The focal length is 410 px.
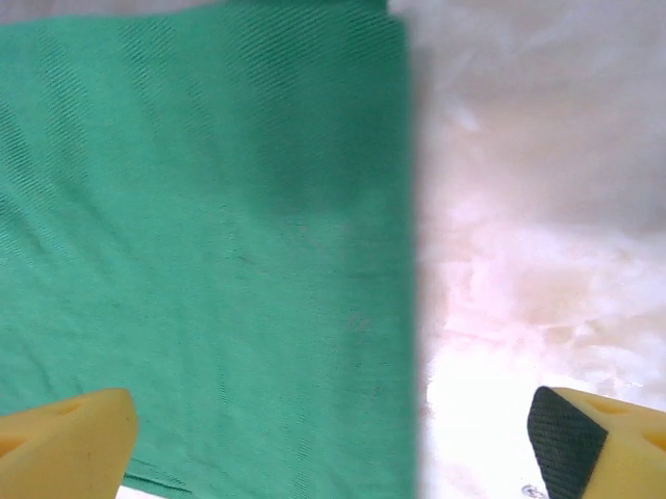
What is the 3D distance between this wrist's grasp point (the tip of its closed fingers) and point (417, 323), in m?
0.080

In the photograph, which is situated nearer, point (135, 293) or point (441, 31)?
point (441, 31)

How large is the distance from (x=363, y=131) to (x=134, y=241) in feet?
0.458

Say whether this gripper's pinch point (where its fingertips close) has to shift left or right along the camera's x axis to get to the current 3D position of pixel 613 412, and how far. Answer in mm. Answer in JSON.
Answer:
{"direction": "right", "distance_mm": 53}

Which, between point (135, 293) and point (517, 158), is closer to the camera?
point (517, 158)

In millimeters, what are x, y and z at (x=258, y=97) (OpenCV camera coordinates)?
(-30, -64, 166)

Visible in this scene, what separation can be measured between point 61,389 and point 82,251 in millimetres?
114

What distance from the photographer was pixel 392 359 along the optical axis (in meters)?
0.169

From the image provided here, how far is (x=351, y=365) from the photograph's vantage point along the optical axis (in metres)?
0.178

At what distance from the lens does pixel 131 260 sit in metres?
0.222

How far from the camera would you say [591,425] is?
73 millimetres

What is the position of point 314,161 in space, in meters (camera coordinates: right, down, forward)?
(-0.007, -0.037, 0.163)

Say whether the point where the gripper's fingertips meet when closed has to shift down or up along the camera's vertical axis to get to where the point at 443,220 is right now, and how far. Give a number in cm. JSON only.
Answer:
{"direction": "up", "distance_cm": 4.8}

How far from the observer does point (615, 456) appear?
6.8cm

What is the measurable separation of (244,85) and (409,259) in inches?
3.86

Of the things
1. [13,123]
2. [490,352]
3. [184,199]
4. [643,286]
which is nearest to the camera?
[643,286]

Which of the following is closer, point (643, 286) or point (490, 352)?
point (643, 286)

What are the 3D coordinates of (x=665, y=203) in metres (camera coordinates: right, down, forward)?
(0.101, -0.015, 0.123)

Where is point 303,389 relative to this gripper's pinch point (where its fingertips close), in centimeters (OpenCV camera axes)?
(-1.5, 2.8, 9.9)

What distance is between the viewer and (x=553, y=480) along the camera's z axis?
8.6 centimetres

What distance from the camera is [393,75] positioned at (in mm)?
146

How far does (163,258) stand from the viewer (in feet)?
0.693

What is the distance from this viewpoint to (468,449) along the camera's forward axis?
168mm

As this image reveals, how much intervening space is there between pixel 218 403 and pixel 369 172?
0.485 ft

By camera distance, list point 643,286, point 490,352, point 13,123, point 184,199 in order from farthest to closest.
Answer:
point 13,123 > point 184,199 > point 490,352 > point 643,286

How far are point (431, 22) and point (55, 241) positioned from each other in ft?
0.788

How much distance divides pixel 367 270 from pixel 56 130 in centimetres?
19.3
